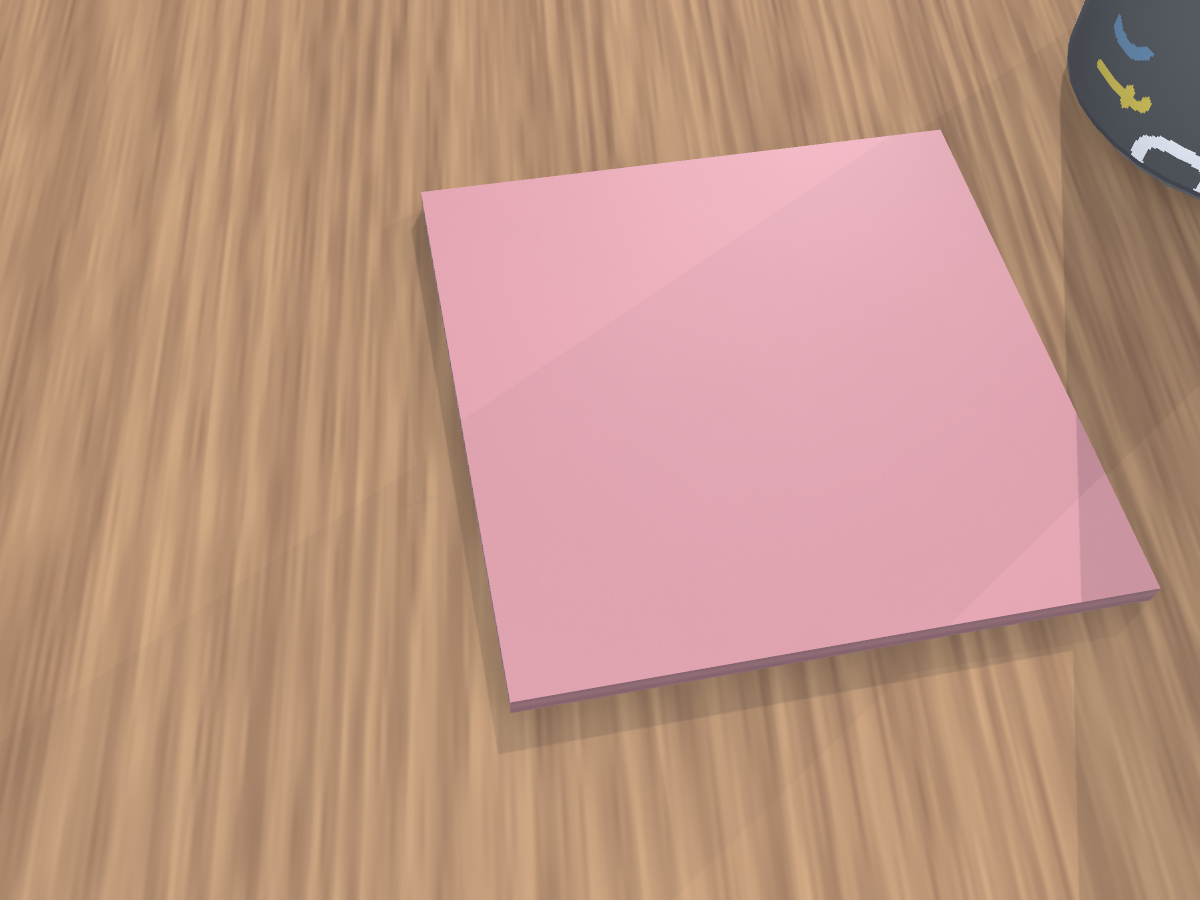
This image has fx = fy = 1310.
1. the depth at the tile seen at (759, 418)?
20.3 centimetres
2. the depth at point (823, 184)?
23.0 centimetres
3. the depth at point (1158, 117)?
22.7 centimetres
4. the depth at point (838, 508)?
19.4 centimetres
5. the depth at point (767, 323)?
21.3 centimetres
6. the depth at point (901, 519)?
19.4 centimetres
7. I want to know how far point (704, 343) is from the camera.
21.0 centimetres
